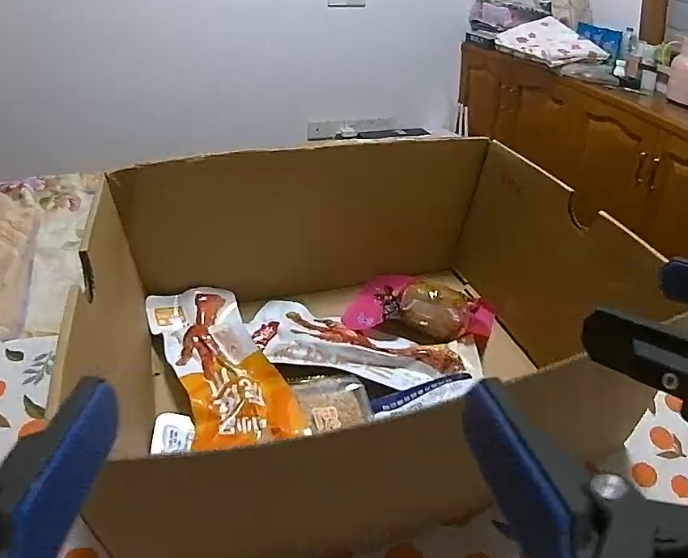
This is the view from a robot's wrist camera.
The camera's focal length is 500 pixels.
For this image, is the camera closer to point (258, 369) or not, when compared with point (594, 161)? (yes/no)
Yes
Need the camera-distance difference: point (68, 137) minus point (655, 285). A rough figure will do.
About 154 centimeters further away.
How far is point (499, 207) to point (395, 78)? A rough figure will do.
Approximately 198 centimeters.
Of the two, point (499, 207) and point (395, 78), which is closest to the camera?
Point (499, 207), I think.
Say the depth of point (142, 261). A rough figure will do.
35 centimeters or so.
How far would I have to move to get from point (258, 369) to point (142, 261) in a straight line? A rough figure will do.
Straight line: 13 centimeters.
